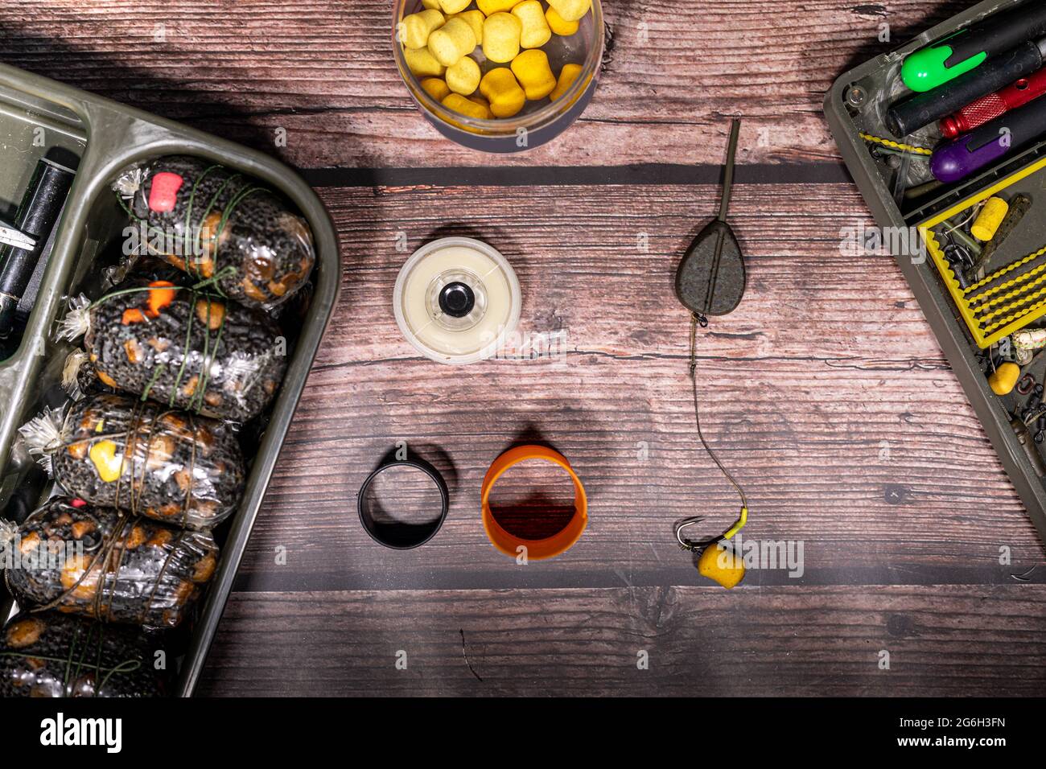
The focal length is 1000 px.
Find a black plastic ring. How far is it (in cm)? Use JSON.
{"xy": [403, 529], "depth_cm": 43.7}
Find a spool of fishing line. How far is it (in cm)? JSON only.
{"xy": [457, 300], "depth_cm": 42.5}
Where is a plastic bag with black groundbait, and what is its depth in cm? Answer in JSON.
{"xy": [180, 347], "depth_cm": 37.5}
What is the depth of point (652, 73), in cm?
43.2
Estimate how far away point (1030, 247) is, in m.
0.422
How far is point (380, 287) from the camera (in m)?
0.432
